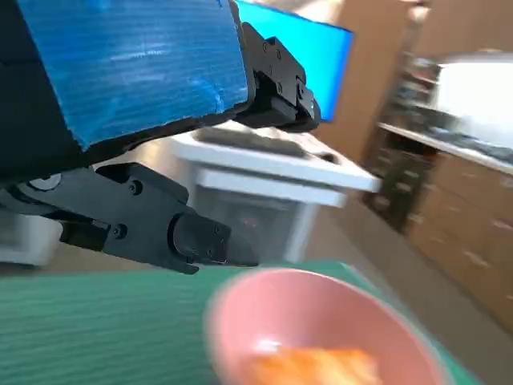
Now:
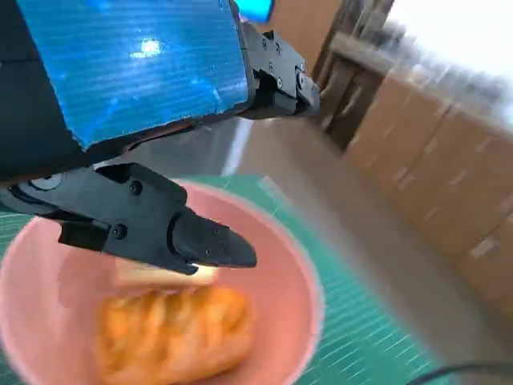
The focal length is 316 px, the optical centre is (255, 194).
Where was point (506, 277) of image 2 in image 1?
out of view
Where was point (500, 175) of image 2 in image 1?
out of view
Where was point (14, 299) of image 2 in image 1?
[223, 358]
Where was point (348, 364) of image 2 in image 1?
out of view
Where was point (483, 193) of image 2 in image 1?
out of view
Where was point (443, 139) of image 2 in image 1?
out of view
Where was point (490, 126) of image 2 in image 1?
out of view
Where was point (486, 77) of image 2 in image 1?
out of view
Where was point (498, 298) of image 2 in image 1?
out of view
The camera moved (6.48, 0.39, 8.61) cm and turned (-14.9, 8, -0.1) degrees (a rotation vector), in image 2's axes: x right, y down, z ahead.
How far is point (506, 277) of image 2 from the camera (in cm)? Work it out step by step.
Same point in image 1: out of view, so can't triangulate
Estimated depth ≈ 152.4 cm
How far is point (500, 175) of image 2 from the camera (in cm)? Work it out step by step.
Same point in image 1: out of view, so can't triangulate
Estimated depth ≈ 157.4 cm
